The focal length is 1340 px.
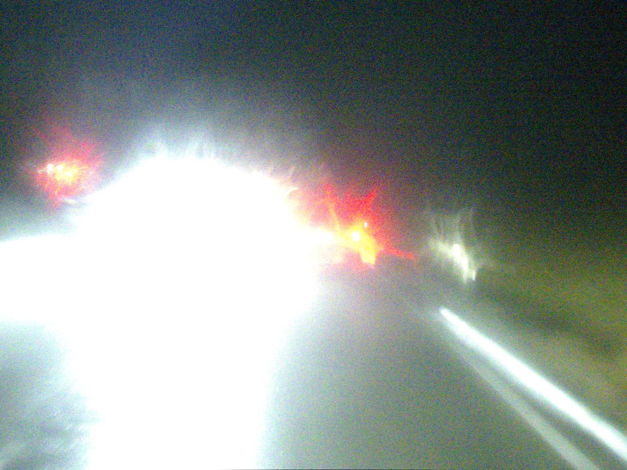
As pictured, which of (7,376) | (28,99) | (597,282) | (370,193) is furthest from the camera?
(28,99)

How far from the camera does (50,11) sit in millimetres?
44713

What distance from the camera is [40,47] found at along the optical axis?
4485cm

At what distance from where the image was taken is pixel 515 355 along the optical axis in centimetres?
1327

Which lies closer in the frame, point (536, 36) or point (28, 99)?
point (28, 99)

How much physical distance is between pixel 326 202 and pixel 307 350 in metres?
12.5

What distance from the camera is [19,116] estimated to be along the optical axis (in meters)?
43.9

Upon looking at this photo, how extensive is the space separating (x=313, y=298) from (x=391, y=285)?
5.32 ft

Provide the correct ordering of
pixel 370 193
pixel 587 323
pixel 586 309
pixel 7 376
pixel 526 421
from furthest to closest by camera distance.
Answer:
1. pixel 370 193
2. pixel 586 309
3. pixel 587 323
4. pixel 7 376
5. pixel 526 421

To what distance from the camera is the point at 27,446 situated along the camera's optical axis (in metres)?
8.42

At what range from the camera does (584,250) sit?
67.0 ft

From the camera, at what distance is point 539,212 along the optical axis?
32.6 m

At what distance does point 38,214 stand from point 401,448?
43797 millimetres

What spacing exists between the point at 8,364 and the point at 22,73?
33.1 m

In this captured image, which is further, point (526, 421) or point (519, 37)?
point (519, 37)

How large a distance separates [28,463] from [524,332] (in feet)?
22.7

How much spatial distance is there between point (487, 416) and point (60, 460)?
344 cm

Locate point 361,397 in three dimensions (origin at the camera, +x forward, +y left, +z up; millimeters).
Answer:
(11096, -398, -1334)

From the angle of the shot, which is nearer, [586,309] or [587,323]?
[587,323]

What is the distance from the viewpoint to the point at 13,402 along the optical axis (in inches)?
416

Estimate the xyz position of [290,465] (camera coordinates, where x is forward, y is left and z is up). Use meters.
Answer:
(8.30, 0.14, -1.42)

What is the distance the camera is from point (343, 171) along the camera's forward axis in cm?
2664

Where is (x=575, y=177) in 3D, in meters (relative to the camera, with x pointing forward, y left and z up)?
(31.81, -6.23, 1.36)
